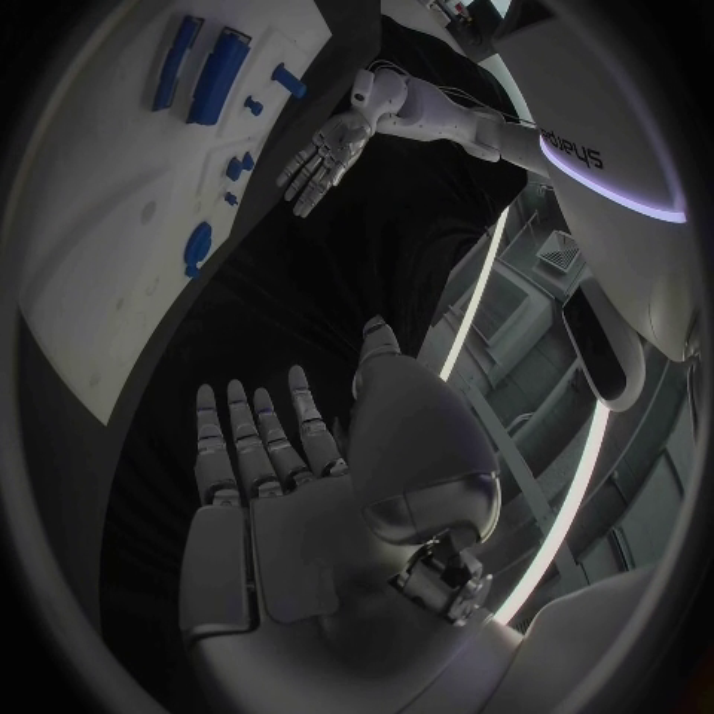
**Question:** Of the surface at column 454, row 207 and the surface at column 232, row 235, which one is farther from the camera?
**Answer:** The surface at column 454, row 207

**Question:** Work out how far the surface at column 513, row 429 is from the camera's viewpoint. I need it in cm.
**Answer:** About 178.7 cm

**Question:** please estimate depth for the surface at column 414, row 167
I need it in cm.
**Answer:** About 93.9 cm

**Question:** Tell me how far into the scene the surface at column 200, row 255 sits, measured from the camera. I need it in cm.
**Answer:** About 24.8 cm

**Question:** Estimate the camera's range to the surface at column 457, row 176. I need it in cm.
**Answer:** About 106.3 cm

